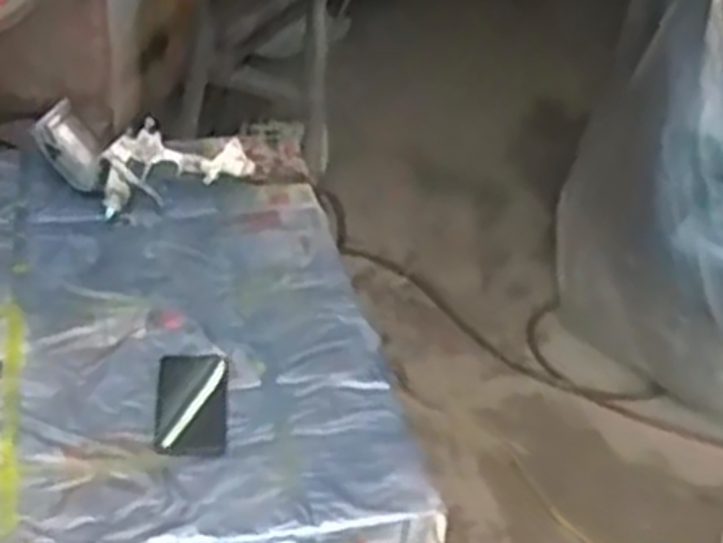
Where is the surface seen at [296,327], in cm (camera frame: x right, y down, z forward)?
(-8.7, 7.5, 145.6)

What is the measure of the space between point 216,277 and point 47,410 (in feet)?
1.10

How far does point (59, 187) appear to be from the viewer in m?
1.74

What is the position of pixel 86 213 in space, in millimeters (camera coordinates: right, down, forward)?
(-418, -85, 1682)

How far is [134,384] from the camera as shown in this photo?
1.35m

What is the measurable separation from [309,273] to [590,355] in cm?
123.1

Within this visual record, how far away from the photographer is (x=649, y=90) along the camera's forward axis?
2.15 meters

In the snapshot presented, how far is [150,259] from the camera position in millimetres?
1589

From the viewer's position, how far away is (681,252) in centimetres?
219.1

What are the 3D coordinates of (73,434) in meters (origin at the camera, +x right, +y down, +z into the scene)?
(-0.335, 0.190, 1.262)

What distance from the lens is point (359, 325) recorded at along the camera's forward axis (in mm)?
1460

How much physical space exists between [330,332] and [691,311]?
42.06 inches

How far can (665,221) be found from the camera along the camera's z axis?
7.204 ft

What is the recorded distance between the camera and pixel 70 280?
154.0cm

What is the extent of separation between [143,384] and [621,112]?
3.978 ft

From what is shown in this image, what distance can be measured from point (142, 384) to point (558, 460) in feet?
4.54

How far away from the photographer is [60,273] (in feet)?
5.09
